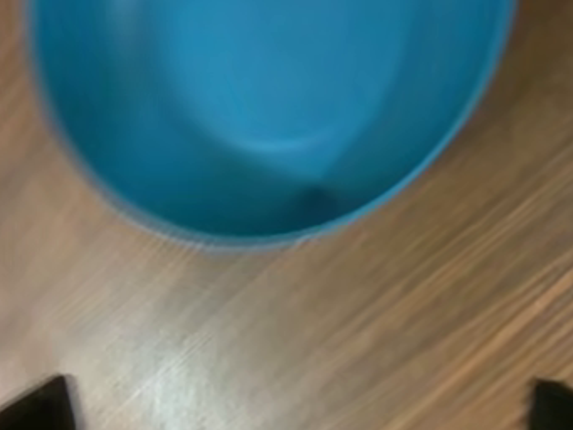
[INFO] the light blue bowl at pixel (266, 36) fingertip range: 0.197 m
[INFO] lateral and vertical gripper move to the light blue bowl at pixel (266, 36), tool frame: left: 0.025 m, then up: 0.036 m
